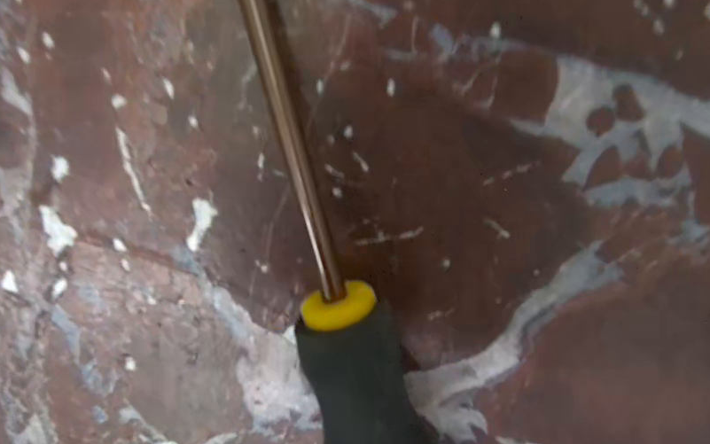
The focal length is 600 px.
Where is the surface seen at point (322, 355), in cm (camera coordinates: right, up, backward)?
(-0.6, -2.3, -10.7)

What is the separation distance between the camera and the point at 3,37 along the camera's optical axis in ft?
0.348

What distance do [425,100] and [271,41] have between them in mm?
29

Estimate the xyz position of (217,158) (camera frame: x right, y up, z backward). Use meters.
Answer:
(-0.026, 0.011, -0.113)

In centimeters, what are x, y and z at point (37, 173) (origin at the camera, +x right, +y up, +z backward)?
(-6.0, 0.8, -11.3)

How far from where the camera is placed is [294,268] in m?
0.119

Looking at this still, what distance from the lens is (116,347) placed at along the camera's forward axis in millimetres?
125

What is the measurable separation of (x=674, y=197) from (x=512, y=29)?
0.144ft

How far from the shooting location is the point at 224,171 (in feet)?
0.371

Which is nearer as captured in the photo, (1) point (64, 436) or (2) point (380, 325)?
(2) point (380, 325)

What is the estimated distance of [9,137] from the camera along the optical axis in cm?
11.1

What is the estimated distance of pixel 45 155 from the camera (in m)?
0.113

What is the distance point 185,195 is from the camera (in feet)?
0.376

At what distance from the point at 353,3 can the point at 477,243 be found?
4.8 cm

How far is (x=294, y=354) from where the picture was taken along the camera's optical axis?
4.94 inches

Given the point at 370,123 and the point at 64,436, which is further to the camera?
the point at 64,436

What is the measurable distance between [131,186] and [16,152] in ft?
0.071

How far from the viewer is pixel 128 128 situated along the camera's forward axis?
4.37 inches

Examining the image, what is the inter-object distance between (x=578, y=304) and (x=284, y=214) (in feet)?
0.202
